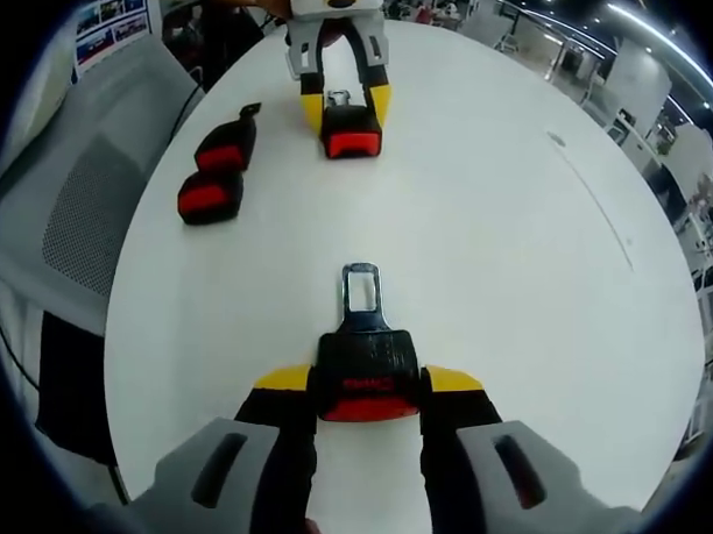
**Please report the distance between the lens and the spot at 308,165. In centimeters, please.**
21.0cm.

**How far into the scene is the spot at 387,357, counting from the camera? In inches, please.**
4.5in.

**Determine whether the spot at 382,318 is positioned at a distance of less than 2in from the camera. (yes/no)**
No.

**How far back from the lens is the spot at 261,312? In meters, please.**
0.143m.

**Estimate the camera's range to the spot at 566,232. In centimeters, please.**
19.8cm.

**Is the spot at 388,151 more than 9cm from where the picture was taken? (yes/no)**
Yes.

